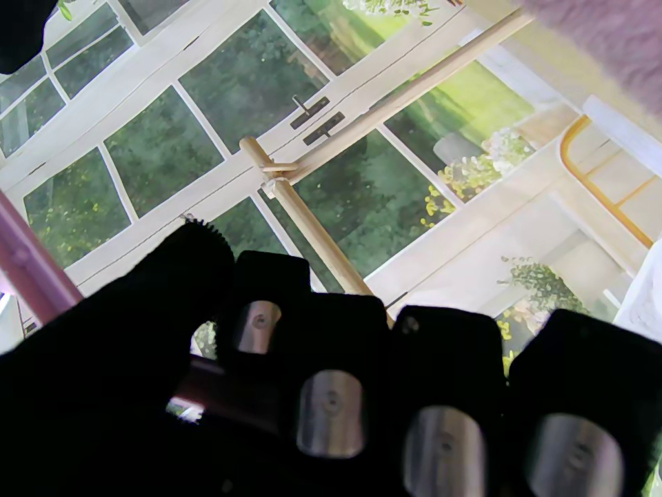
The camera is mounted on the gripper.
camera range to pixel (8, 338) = 0.54 metres.
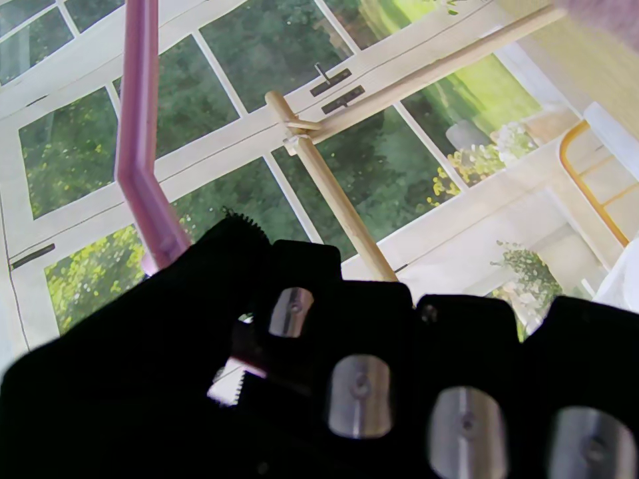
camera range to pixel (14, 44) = 0.72 metres.
